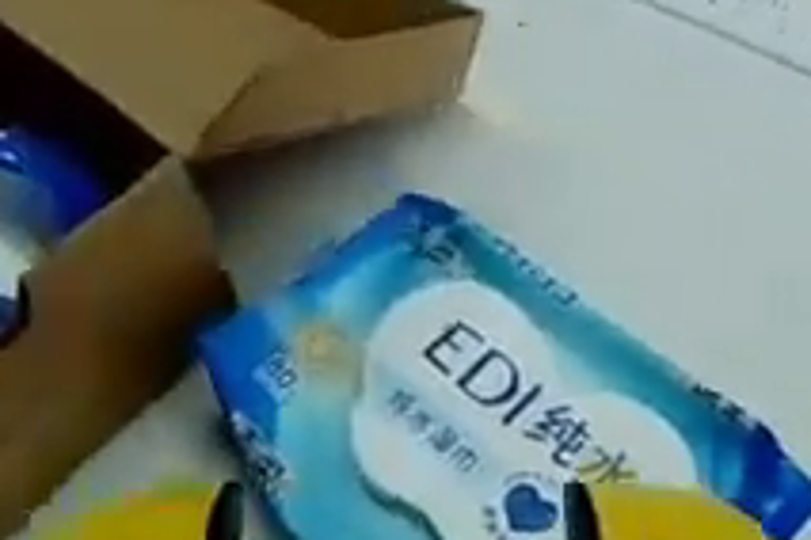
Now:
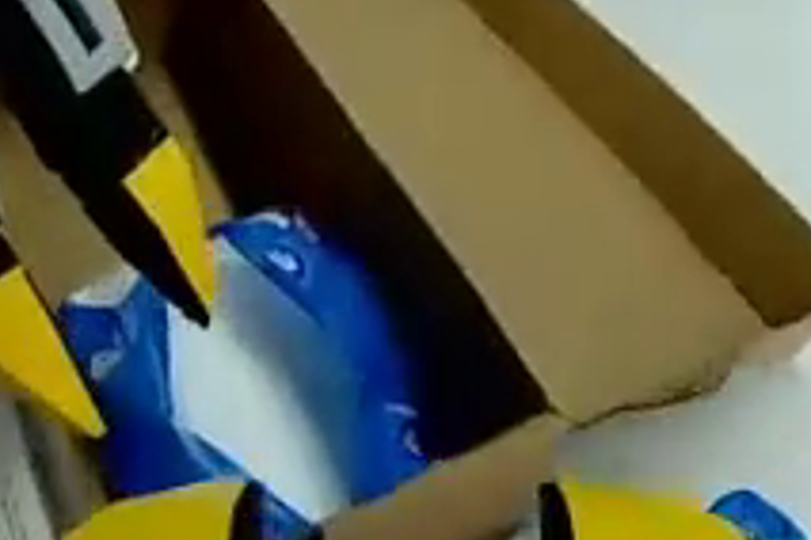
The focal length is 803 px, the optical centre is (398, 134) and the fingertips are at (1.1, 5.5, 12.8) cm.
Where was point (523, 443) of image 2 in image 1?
[156, 179]
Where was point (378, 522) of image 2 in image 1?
[70, 270]
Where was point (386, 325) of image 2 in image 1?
[83, 170]
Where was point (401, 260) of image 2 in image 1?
[77, 116]
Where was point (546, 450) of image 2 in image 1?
[177, 180]
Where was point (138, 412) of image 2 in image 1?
out of view
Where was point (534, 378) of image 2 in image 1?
[160, 142]
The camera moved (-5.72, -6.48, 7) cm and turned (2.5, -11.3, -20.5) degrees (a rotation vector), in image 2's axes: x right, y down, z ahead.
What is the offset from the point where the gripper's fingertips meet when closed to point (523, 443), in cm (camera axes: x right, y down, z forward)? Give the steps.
Same point in image 1: (156, 179)
Lens distortion: too large to triangulate
Estimated depth: about 17.2 cm
Right of the camera: about 2.8 cm
Down from the camera: about 7.0 cm
Offset = (right, down, depth) - fingertips = (2.8, 7.0, 17.2) - (1.1, 5.5, 12.8) = (1.7, 1.5, 4.4) cm
Would the fingertips close on that exact spot? no
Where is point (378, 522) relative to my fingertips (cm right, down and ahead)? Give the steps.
Same point in image 1: (70, 270)
Lens distortion: too large to triangulate
Estimated depth: about 16.1 cm
Right of the camera: about -0.4 cm
Down from the camera: about 8.5 cm
Offset = (right, down, depth) - fingertips = (-0.4, 8.5, 16.1) - (1.1, 5.5, 12.8) = (-1.5, 3.0, 3.3) cm
Would the fingertips close on that exact spot? no
